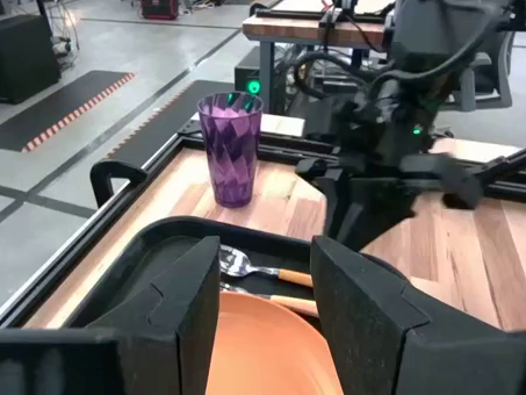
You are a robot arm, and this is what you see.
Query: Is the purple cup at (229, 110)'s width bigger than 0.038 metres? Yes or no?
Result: yes
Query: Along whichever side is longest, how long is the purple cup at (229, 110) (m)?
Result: ~0.170 metres
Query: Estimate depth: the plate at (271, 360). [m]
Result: ~0.372 metres
